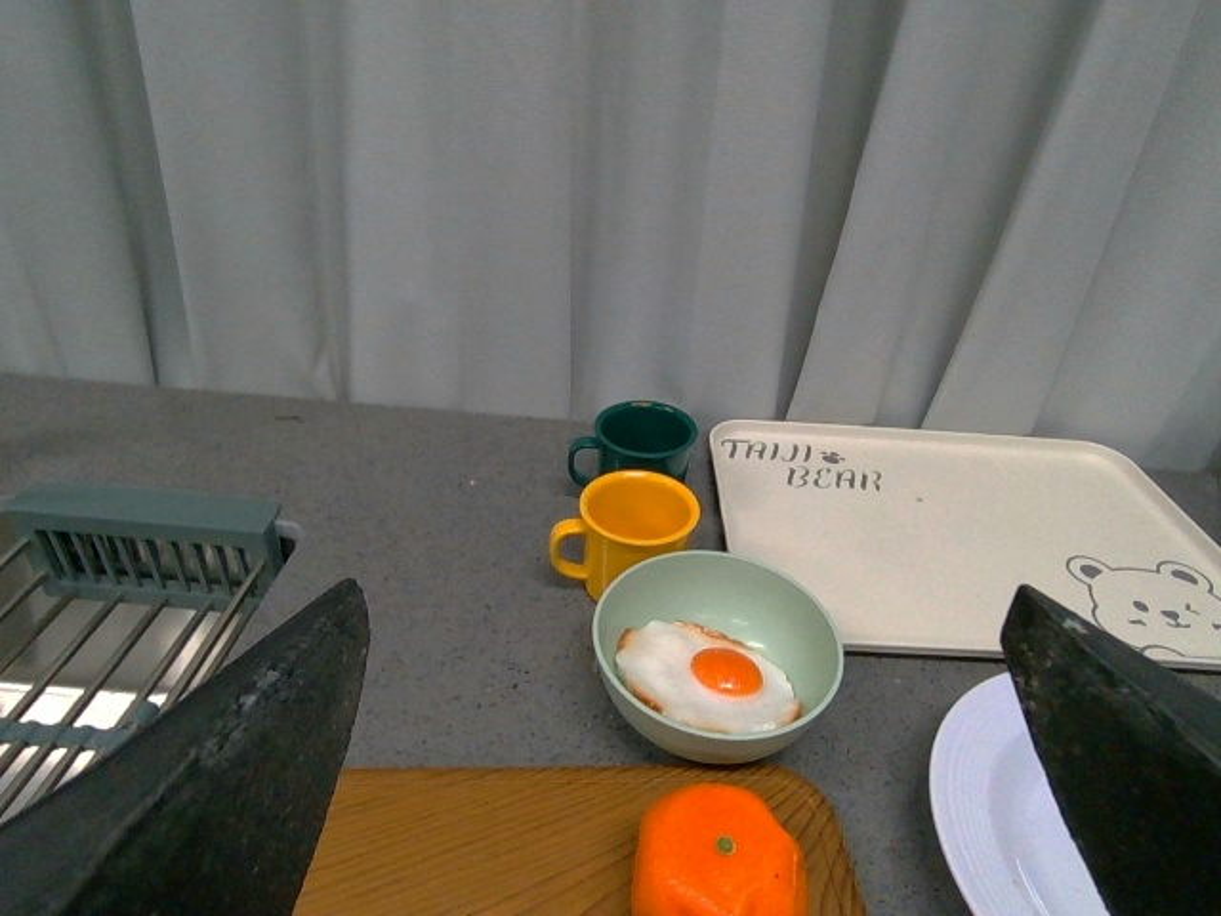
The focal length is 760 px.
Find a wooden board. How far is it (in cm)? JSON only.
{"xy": [416, 840], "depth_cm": 34.9}
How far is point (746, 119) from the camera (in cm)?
55.4
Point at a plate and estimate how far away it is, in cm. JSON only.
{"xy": [998, 791], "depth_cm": 37.7}
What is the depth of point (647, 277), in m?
0.639
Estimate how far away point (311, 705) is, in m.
0.083
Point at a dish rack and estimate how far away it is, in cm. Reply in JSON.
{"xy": [134, 586], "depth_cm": 58.3}
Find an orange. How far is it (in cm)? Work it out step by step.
Location: (714, 850)
Endpoints: (638, 849), (800, 849)
Size in pixels = 800 - 638 = 162 px
Physical size ≈ 6.4 cm
Depth = focal length * physical size / size in pixels = 760 * 6.4 / 162 = 30.0 cm
